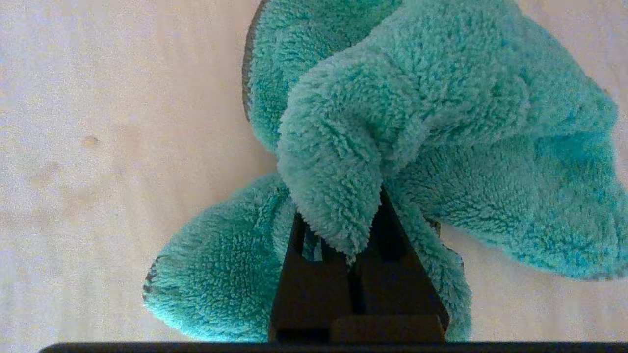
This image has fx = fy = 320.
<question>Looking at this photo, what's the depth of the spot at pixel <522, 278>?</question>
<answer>around 14.2 centimeters</answer>
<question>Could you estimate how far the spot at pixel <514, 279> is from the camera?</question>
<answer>around 14.2 centimeters</answer>
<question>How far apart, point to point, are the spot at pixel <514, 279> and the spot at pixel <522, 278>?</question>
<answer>around 0.4 centimeters</answer>
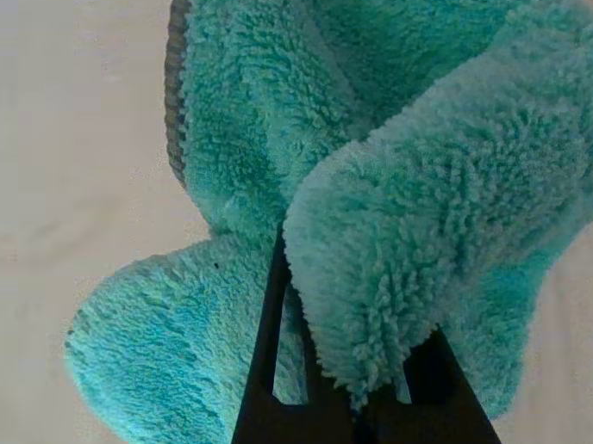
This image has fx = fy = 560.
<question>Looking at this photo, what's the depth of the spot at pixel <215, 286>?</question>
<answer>around 12.6 centimeters</answer>
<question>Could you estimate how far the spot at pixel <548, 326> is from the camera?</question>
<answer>around 23.6 centimeters</answer>
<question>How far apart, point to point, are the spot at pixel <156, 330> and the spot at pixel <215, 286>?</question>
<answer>around 1.7 centimeters</answer>
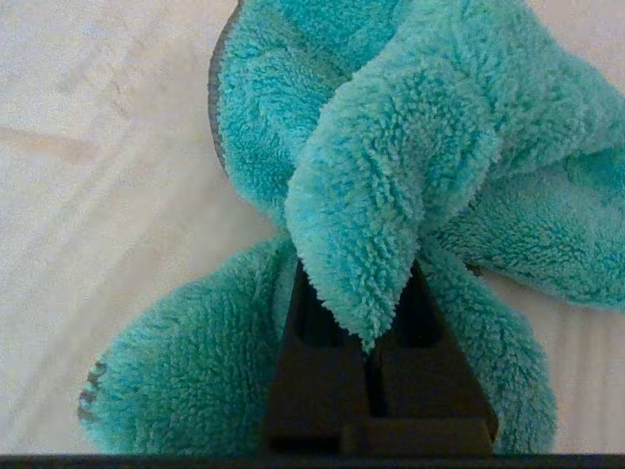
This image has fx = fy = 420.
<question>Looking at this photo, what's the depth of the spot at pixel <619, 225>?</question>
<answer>around 11.7 centimeters</answer>
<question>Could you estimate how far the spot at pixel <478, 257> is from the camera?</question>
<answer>around 11.6 centimeters</answer>
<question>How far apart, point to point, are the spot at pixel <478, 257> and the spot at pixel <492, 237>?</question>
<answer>around 0.7 centimeters</answer>
